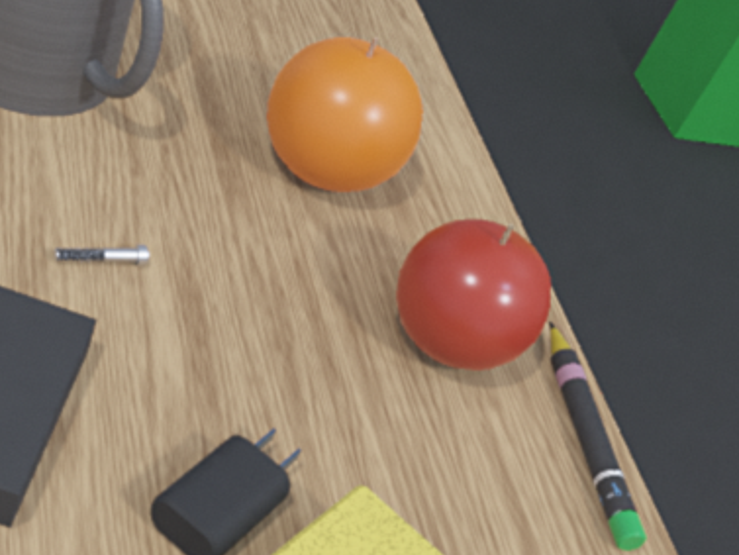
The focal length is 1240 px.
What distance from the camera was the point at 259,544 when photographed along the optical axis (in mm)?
457

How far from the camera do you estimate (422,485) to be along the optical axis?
50.6 cm

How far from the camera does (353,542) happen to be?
0.436 metres

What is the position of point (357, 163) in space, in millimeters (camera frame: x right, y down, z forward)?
(-6, -54, 591)

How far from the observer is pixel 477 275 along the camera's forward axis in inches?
20.61

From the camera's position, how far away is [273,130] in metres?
0.603

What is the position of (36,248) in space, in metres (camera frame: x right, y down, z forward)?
(-0.143, -0.013, 0.528)

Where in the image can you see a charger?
(222, 499)

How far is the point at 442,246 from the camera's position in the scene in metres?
0.535

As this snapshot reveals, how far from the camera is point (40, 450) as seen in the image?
1.413 ft

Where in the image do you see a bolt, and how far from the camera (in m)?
(104, 253), 0.530 m

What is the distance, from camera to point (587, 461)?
1.784 ft
